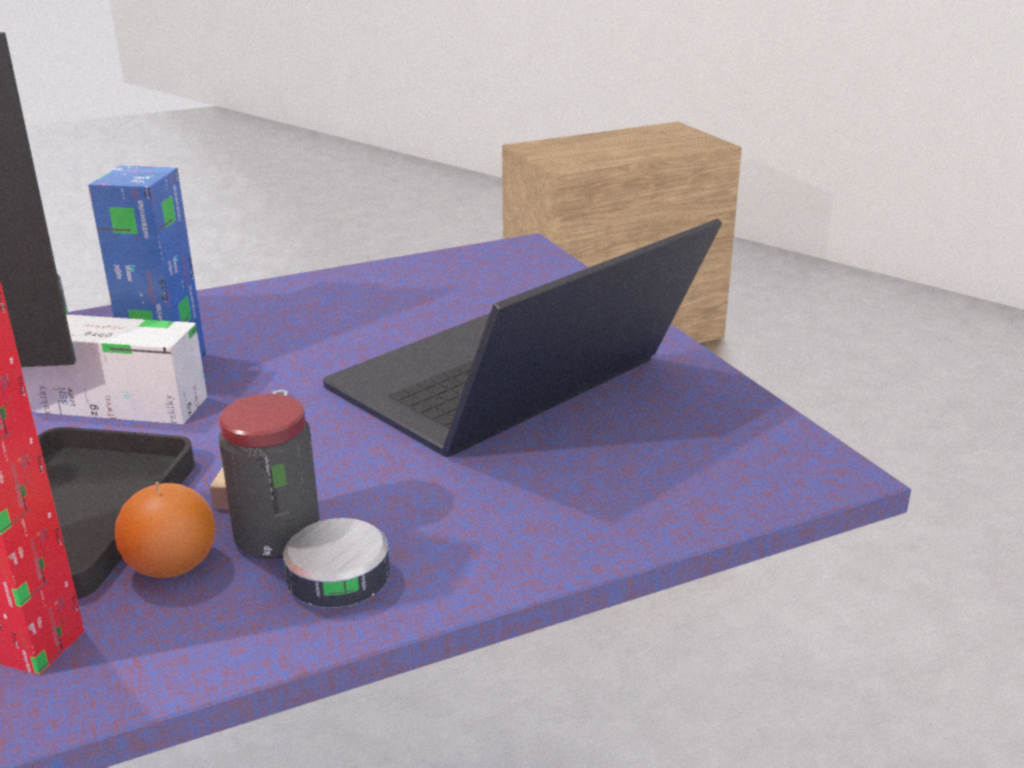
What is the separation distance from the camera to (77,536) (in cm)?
96.0

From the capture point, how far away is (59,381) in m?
1.143

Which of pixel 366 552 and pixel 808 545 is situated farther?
pixel 808 545

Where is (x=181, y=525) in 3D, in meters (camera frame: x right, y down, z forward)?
(-0.267, 0.114, 0.878)

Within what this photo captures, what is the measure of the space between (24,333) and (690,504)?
674 mm

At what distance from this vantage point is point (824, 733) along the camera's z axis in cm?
164.6

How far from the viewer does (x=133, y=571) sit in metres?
0.920

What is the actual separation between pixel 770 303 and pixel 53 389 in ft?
7.577

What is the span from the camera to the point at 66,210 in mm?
3885

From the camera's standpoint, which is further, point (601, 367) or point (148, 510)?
point (601, 367)

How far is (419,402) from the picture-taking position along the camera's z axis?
115.6 centimetres

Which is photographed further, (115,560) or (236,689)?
(115,560)

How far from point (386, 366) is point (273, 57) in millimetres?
4009

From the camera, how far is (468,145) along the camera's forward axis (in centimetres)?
425.1

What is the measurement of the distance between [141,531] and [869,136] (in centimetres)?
278.3

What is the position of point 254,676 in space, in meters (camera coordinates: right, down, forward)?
(-0.191, 0.217, 0.806)

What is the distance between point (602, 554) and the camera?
36.84 inches
